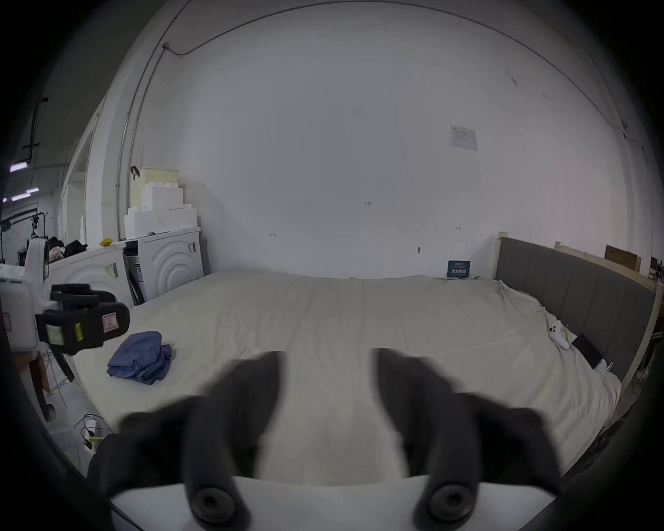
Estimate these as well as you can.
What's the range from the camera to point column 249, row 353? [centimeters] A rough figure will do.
about 51cm
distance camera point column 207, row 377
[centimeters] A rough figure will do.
about 39cm
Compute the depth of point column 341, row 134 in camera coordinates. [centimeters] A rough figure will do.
about 110cm
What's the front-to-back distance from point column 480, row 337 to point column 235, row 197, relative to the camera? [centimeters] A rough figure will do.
about 79cm
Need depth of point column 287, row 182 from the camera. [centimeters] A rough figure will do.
about 123cm
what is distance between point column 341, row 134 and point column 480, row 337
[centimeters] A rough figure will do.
about 132cm
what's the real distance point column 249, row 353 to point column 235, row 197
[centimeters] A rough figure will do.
about 121cm
